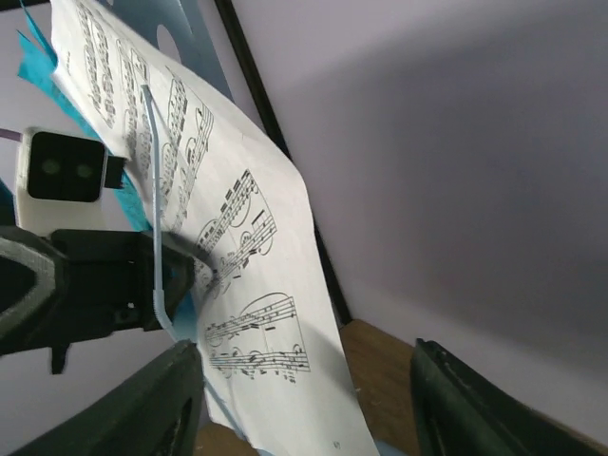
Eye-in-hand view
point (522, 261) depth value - 50.6 cm
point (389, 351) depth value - 87.6 cm
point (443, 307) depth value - 70.2 cm
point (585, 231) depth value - 41.8 cm
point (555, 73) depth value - 37.4 cm
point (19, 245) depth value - 17.9 cm
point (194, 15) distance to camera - 12.1 cm
